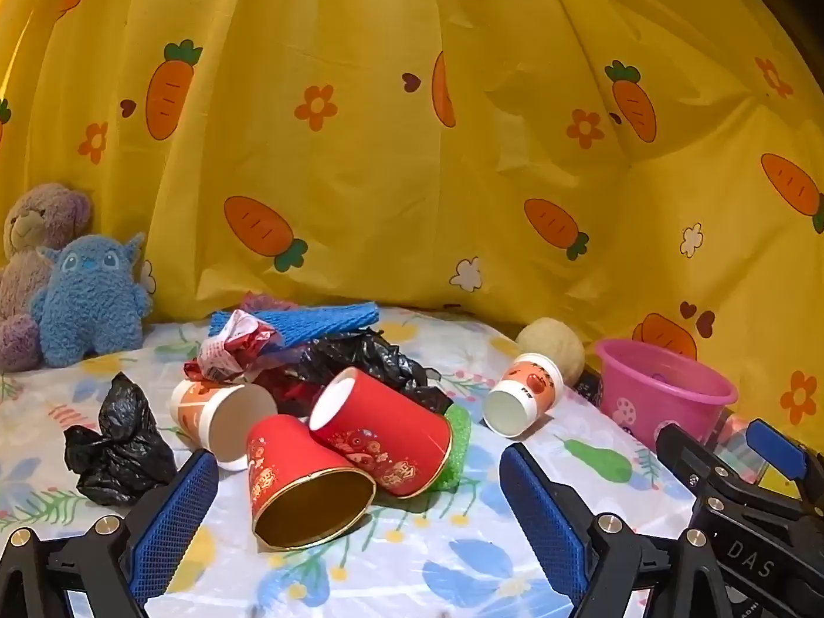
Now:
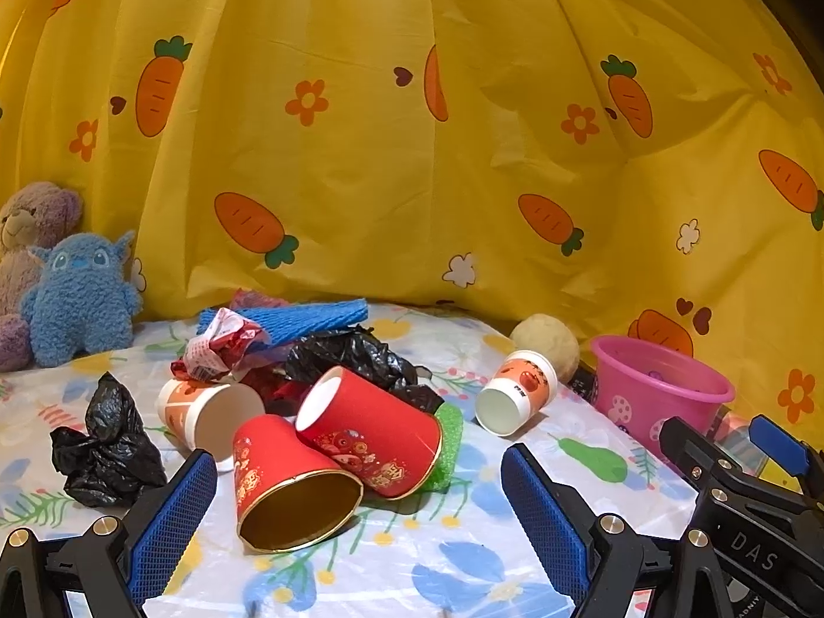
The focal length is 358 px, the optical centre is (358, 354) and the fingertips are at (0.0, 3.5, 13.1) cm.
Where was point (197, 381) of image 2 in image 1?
[211, 381]
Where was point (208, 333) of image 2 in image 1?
[223, 334]
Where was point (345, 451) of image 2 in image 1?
[359, 450]
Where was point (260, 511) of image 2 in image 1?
[275, 509]
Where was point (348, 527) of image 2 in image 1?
[360, 525]
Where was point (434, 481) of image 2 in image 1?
[444, 480]
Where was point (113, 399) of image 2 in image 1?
[127, 398]
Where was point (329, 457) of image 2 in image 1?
[342, 456]
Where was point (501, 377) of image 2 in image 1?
[508, 380]
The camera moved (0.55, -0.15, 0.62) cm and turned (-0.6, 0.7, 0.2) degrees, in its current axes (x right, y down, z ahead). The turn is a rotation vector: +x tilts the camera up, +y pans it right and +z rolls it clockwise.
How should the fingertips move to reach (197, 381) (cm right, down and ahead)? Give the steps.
In image 1: (211, 381)
Lens distortion: small
With the camera's turn undone = (211, 381) rotated by (0.6, -0.7, -0.2) degrees = (206, 378)
Disparity in x = 206 - 197 = 9 px, too small to triangulate
Estimated depth ≈ 27.0 cm
Right of the camera ≈ -13.2 cm
Down from the camera ≈ 2.2 cm
From the fingertips = (right, down, depth) - fingertips = (-13.2, 2.2, 27.0) - (0.0, 3.5, 13.1) = (-13.2, -1.3, 13.9) cm
Between the fingers? no
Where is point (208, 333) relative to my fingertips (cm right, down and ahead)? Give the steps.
In image 1: (223, 334)
Lens distortion: too large to triangulate
Estimated depth ≈ 24.0 cm
Right of the camera ≈ -10.8 cm
Down from the camera ≈ -1.5 cm
From the fingertips = (right, down, depth) - fingertips = (-10.8, -1.5, 24.0) - (0.0, 3.5, 13.1) = (-10.8, -5.0, 10.9) cm
Between the fingers? no
